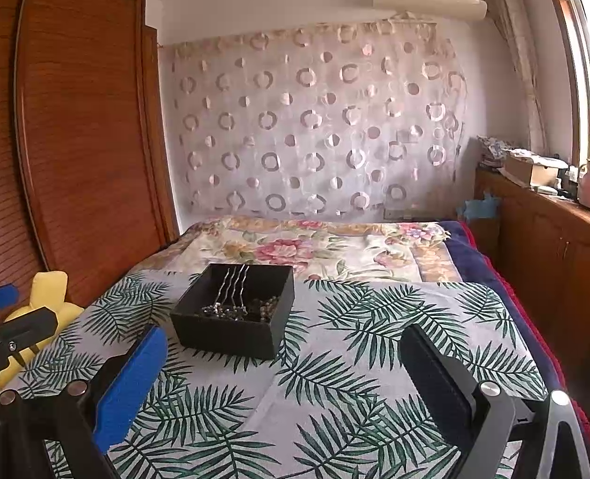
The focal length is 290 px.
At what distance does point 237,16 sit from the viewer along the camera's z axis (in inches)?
69.03

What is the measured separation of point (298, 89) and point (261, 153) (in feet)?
1.872

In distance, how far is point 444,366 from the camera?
0.075m

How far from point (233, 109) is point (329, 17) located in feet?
3.455

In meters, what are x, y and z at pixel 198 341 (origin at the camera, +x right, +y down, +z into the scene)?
(-0.117, 0.125, 0.322)

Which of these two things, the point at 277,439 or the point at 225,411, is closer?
the point at 277,439

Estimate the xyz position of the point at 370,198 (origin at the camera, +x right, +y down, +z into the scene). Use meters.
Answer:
(0.577, -0.313, 2.153)

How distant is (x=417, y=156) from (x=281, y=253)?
54.33 inches

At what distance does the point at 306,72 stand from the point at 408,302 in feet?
6.493

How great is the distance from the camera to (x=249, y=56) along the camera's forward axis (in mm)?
1868

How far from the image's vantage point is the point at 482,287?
392 millimetres

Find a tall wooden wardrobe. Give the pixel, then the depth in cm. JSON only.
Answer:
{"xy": [66, 142], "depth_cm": 75.9}

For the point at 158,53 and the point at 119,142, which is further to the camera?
the point at 158,53

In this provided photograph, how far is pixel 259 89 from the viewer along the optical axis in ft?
6.429

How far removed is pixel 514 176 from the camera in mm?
1400

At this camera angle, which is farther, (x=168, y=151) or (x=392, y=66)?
(x=168, y=151)

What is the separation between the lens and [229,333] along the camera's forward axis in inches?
11.96

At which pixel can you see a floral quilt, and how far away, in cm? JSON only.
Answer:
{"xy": [323, 250], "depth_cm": 125.1}

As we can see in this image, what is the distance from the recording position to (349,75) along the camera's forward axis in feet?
5.984
